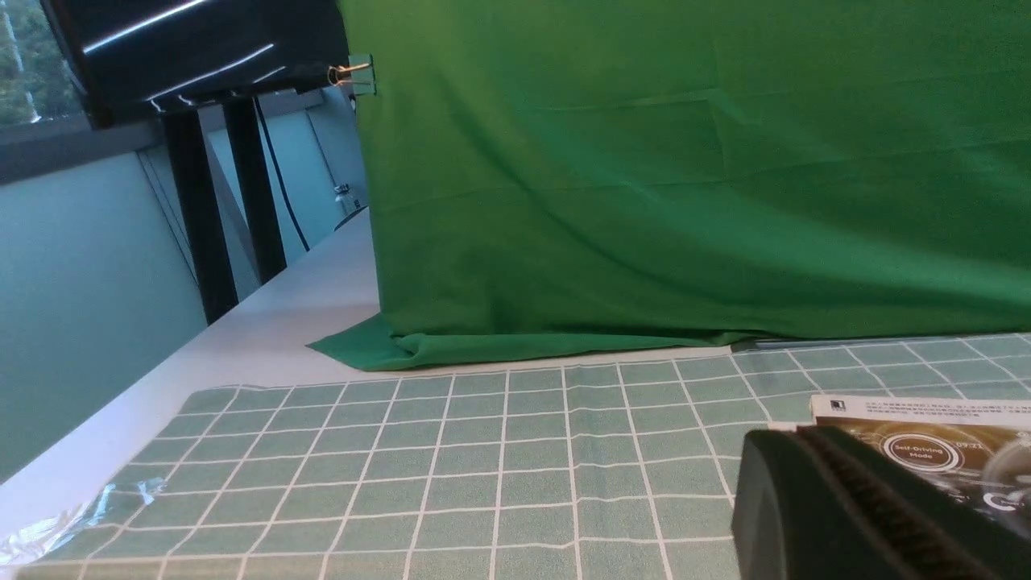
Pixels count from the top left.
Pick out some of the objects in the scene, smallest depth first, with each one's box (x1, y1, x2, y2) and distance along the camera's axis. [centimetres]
green checkered placemat: [19, 334, 1031, 580], 49.6 cm
clear plastic tape: [0, 478, 165, 580], 51.0 cm
green cloth: [314, 0, 1031, 370], 65.4 cm
black monitor: [42, 0, 348, 128], 84.8 cm

